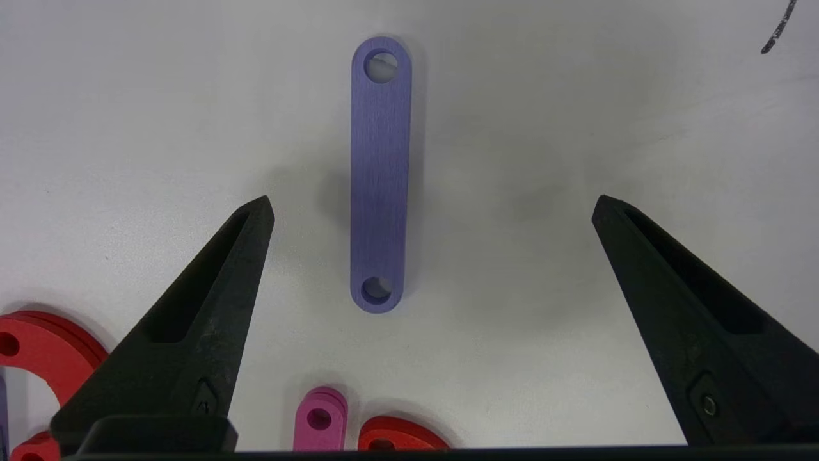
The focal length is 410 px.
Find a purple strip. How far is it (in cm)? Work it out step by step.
Position in the image: (379, 136)
Edge pixels: (377, 312), (382, 37)
Apparent span = √((382 - 377)² + (312 - 37)²) = 275 px
Physical span ≈ 8.8 cm
Distance = focal length × physical span / apparent span = 410 × 8.8 / 275 = 13.1 cm
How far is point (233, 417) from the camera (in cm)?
16.0
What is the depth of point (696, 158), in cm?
13.3
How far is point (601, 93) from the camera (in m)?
0.131
